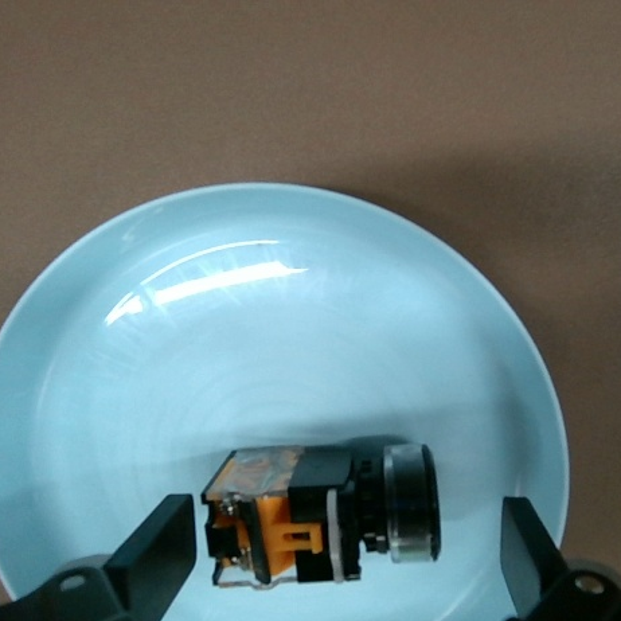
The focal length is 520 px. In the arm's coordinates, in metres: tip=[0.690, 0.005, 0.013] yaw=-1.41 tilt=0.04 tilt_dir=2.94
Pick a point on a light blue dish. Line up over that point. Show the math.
Light blue dish: pixel (239, 315)
Spot straight below the gripper: (347, 525)
Gap right in the image ≈ -0.032 m
Gap up in the image ≈ 0.066 m
Image right, in the arm's axes = (cos(yaw), sin(yaw)) = (cos(-1.41), sin(-1.41)) = (0.160, -0.987)
Image up, in the arm's axes = (-sin(yaw), cos(yaw)) = (0.987, 0.160)
Move = gap right × image right + gap up × image up = -0.032 × (0.160, -0.987) + 0.066 × (0.987, 0.160) = (0.060, 0.042) m
Target = tip + move = (0.690, 0.005) + (0.060, 0.042) = (0.750, 0.047) m
Length of the move = √(0.060² + 0.042²) = 0.073 m
Lined up already (within 0.02 m)? 0.073 ≥ 0.02, so no
